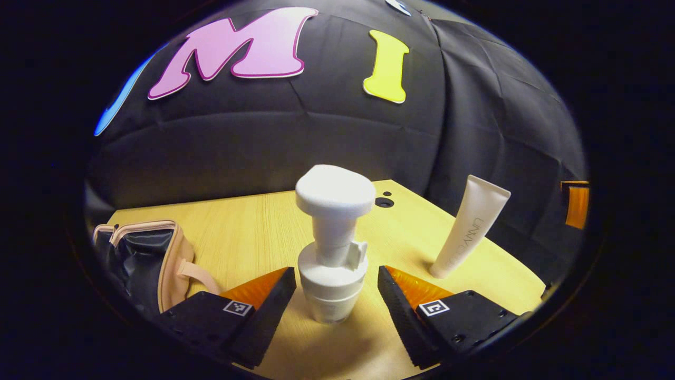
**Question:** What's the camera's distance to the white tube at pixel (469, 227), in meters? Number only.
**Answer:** 0.157

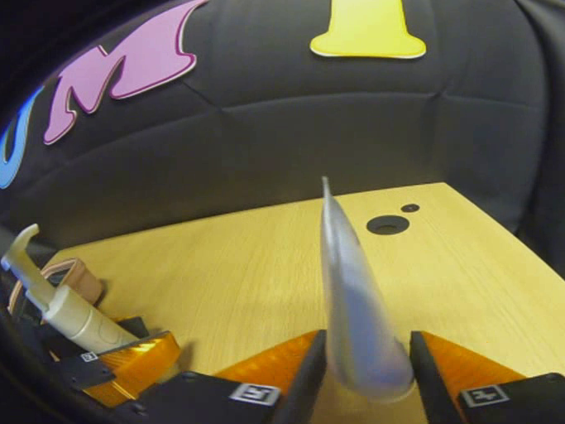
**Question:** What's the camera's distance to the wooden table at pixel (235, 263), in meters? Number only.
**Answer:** 0.321

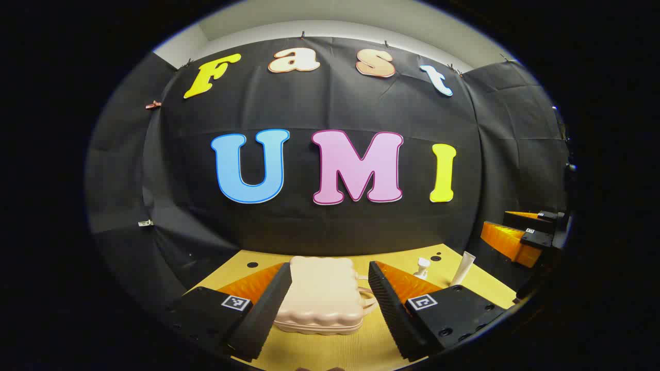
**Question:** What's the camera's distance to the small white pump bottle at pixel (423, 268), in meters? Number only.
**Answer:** 0.365

